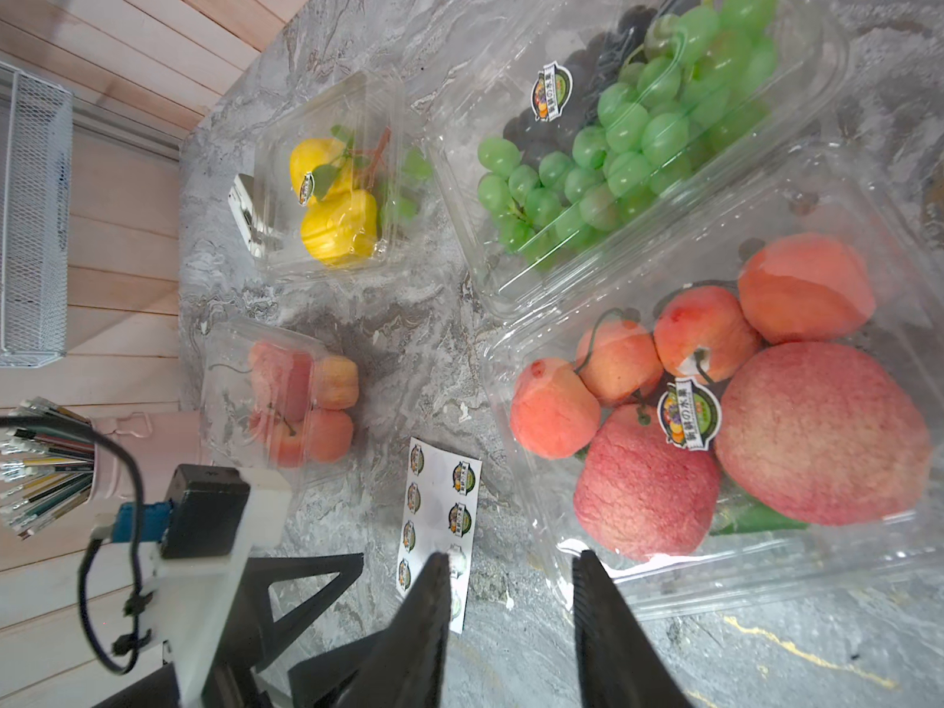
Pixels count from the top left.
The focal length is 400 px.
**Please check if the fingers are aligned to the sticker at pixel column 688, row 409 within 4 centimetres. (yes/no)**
no

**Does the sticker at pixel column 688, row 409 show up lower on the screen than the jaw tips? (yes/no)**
no

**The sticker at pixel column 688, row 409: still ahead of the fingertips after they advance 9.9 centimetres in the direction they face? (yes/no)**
no

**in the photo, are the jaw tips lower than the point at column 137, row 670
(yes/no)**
no

